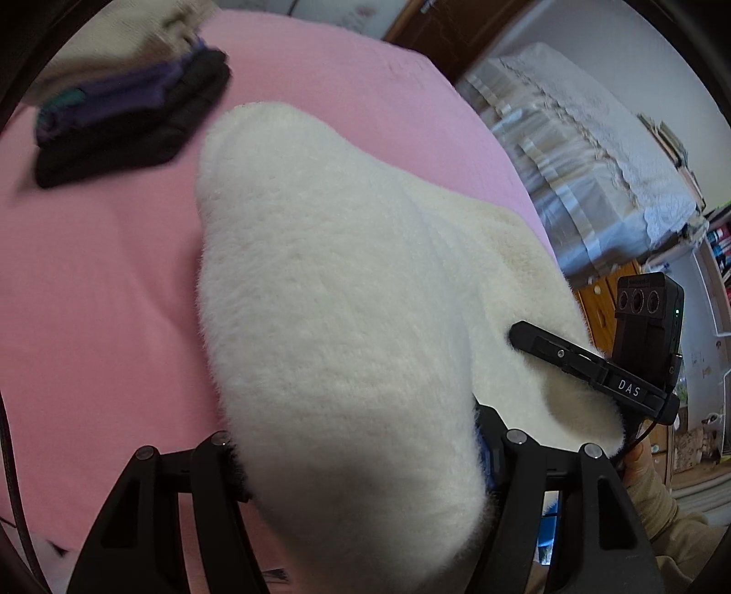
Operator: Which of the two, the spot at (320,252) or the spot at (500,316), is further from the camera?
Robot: The spot at (500,316) is more distant.
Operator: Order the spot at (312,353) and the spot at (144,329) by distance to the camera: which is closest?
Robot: The spot at (312,353) is closer.
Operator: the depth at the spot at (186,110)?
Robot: The depth is 26.3 centimetres.
